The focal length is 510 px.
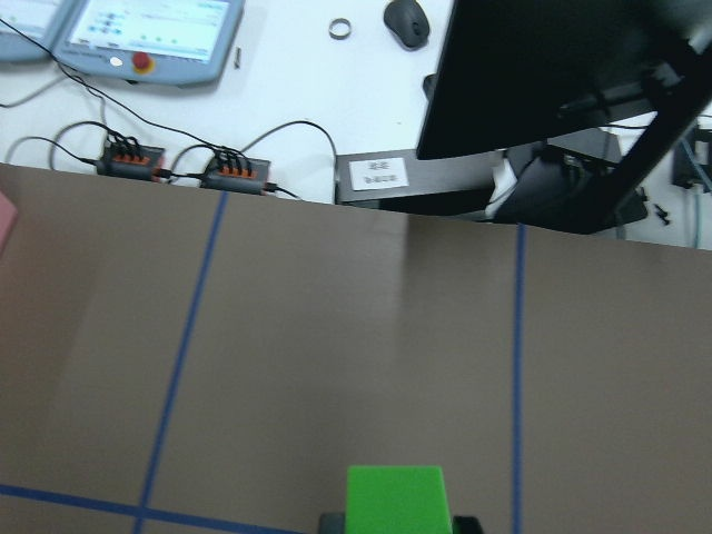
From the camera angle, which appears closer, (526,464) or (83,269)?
(526,464)

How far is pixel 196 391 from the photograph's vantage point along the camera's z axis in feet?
1.977

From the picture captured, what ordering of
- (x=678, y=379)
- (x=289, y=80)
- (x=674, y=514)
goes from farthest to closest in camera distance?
1. (x=289, y=80)
2. (x=678, y=379)
3. (x=674, y=514)

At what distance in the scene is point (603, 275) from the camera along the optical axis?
0.658 meters

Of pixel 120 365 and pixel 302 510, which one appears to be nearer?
pixel 302 510

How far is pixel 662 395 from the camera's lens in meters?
0.601

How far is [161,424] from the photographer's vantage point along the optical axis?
58.8 cm

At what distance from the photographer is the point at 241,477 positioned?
0.567 meters

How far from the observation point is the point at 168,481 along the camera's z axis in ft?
1.854

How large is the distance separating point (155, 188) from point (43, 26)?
47.8cm

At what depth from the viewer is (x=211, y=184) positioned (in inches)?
31.09

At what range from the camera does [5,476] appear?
56.7 centimetres

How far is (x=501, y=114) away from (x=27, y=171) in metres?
0.637

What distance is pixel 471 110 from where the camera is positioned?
547 millimetres

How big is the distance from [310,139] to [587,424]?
23.20 inches

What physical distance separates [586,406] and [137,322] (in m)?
0.547

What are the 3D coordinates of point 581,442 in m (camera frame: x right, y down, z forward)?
(0.253, 0.200, 0.582)

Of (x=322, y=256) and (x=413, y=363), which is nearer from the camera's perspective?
(x=413, y=363)

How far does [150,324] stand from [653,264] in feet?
2.105

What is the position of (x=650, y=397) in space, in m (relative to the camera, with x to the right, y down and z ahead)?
(0.343, 0.155, 0.601)

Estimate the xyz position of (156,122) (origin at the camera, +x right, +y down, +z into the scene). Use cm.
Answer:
(-34.1, -24.2, 87.4)

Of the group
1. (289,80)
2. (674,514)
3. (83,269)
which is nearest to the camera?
(674,514)

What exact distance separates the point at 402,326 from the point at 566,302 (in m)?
0.210
